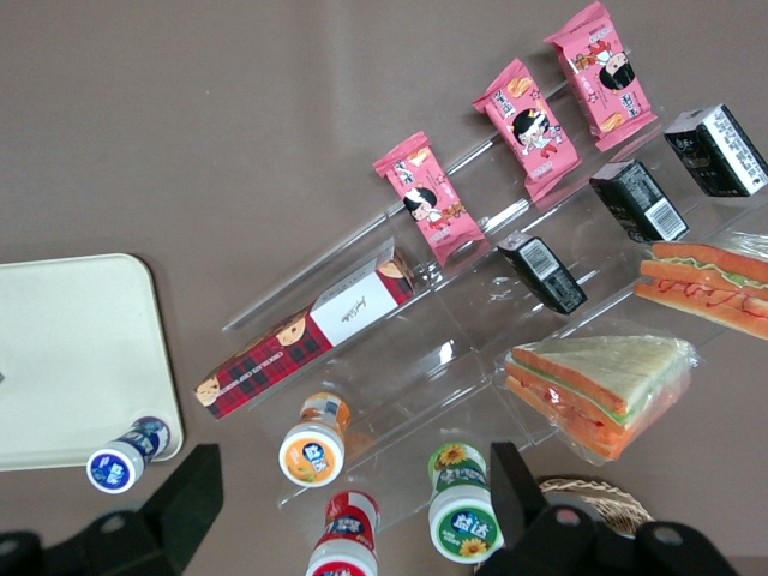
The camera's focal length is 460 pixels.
Operator: If the gripper's fingertips can go 400 millimeters, is the red tartan cookie box at (379, 287) too far away to reach in a straight line? (Y/N)
Robot: N
Operator: Is it left or right that the sandwich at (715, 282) needs to move in order to be horizontally centred in the image?
Robot: left
Operator: If the gripper moves 330 millimeters forward, will its fingertips overshoot the sandwich? (Y/N)
Robot: Y
